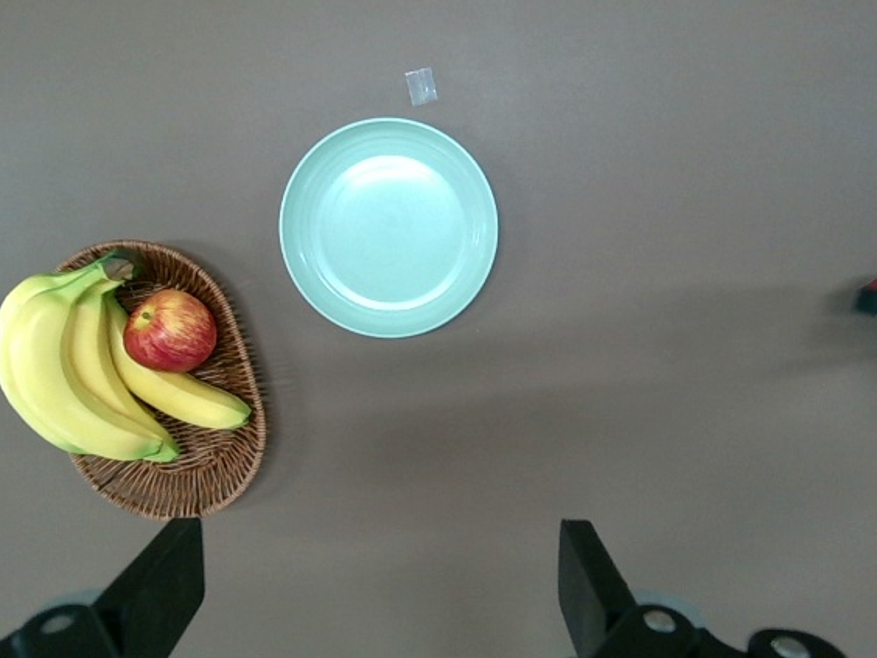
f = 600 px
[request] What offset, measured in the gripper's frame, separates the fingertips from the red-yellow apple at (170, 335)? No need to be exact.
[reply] Left 206 millimetres, up 4 millimetres and forward 353 millimetres
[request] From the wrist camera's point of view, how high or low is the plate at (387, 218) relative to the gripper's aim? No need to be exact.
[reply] Up 106 millimetres
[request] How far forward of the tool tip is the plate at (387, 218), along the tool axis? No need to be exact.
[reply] Approx. 404 millimetres
